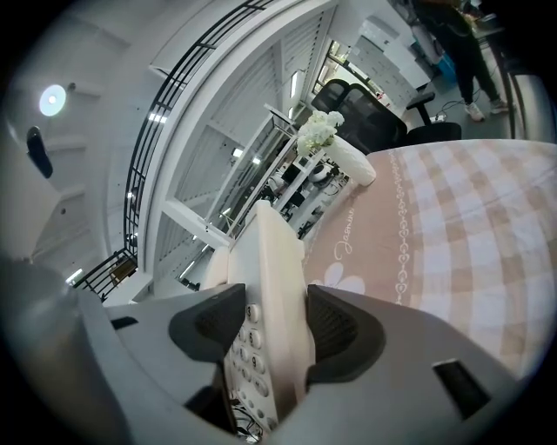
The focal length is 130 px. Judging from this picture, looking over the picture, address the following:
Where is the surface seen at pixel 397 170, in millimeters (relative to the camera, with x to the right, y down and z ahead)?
(364, -154, 307)

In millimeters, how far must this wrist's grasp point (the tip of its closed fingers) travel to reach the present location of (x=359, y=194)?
478

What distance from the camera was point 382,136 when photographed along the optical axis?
649mm

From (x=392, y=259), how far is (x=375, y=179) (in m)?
0.316

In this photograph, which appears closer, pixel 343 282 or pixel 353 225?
pixel 343 282

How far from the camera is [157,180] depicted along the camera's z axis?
171.6cm

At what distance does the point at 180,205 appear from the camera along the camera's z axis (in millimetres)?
1948

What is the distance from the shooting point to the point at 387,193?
0.303m

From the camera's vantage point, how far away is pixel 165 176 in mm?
1678

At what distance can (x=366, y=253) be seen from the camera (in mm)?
267

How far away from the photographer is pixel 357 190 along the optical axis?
46.7 cm

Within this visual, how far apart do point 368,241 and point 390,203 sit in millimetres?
116

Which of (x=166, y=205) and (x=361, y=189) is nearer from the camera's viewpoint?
(x=361, y=189)

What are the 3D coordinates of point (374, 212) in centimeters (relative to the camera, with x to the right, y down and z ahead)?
(26.8, -2.3, 31.8)

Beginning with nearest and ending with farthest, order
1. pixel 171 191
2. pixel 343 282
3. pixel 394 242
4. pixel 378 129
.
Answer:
pixel 394 242 → pixel 343 282 → pixel 378 129 → pixel 171 191

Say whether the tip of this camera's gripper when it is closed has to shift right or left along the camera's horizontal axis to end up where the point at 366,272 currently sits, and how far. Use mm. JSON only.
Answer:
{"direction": "right", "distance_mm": 192}

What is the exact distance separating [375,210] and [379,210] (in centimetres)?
1.2

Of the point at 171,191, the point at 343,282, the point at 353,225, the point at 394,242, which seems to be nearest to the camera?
the point at 394,242

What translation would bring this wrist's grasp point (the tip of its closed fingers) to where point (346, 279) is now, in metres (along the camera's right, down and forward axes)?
(0.167, 0.085, 0.166)

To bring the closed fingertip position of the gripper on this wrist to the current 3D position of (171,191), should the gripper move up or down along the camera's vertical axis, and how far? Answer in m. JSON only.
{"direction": "up", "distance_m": 0.547}

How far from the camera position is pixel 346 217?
43.0cm

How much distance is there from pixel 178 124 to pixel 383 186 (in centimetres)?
240.9

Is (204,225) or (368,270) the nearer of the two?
(368,270)

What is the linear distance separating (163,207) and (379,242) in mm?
2832

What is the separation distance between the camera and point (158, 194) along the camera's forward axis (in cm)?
181.3

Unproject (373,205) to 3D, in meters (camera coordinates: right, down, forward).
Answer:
(0.279, -0.045, 0.334)

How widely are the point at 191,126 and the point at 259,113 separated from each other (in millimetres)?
1758
